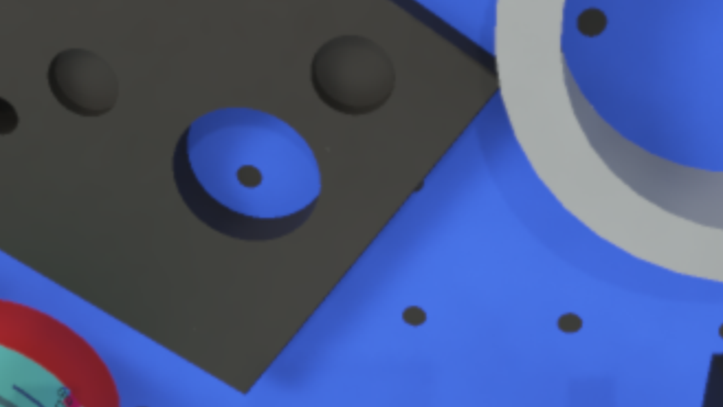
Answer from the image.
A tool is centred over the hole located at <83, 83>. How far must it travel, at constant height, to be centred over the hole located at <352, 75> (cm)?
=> 5.5 centimeters
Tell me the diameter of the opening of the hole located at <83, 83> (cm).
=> 1.5 centimeters
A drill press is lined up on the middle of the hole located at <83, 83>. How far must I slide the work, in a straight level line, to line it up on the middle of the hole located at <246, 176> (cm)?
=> 3.7 centimeters
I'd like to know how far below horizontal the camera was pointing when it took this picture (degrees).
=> 59°
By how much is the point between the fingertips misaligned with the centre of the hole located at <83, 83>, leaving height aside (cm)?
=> 6.2 centimeters
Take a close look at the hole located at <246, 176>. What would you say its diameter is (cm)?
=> 3.1 centimeters
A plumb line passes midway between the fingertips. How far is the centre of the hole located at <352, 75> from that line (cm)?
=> 2.6 centimeters
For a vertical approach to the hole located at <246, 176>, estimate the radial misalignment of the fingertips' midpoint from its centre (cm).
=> 2.7 centimeters
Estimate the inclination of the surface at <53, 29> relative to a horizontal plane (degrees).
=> 0°
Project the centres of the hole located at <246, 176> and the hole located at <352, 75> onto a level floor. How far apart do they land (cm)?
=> 3.3 centimeters
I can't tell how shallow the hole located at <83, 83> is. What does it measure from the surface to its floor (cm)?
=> 0.4 centimeters
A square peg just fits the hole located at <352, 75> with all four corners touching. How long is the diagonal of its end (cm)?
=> 1.6 centimeters
